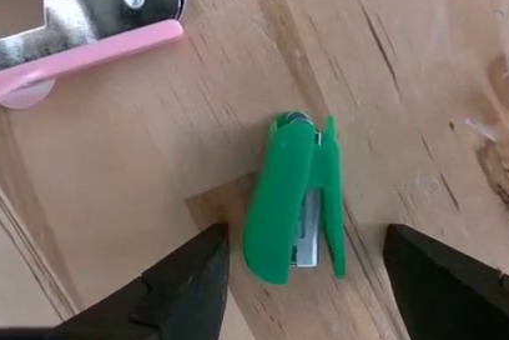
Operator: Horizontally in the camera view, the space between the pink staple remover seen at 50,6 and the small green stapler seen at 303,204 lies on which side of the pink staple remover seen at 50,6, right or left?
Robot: right
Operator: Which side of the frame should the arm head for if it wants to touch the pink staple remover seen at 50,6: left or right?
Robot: left
